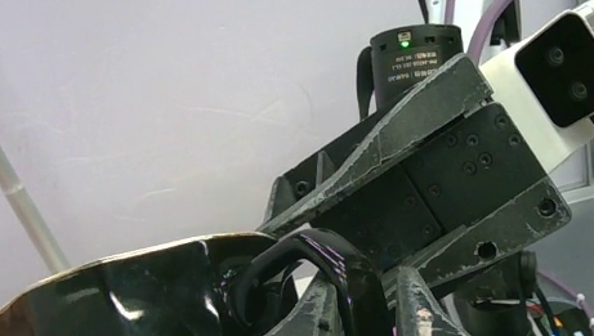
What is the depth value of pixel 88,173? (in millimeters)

846

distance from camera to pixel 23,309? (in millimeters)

146

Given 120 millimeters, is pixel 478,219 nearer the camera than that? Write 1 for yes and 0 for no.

0

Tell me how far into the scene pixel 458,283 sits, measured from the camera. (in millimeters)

222

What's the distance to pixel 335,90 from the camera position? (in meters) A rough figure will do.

0.79

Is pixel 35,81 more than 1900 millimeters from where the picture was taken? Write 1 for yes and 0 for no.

0

